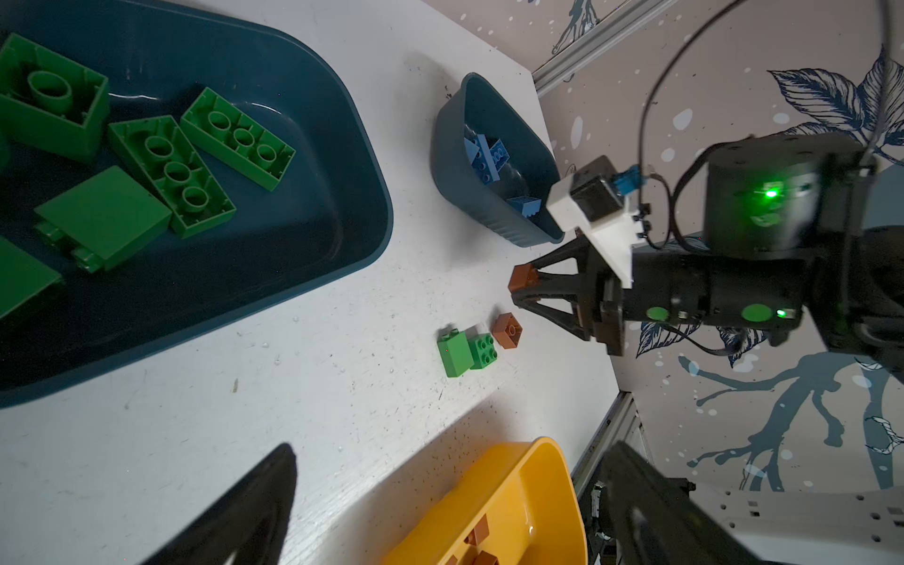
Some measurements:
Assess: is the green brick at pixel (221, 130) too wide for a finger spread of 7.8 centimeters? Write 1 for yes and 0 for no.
0
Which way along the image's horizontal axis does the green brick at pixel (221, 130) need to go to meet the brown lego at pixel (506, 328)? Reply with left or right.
right
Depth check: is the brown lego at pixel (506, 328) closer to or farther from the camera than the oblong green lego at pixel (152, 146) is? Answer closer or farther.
farther
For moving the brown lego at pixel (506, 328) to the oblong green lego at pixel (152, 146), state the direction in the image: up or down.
up
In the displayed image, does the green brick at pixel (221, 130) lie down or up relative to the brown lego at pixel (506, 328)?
up
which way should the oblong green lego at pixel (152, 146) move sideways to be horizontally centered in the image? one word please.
right
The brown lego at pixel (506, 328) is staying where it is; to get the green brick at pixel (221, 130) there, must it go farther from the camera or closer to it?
farther
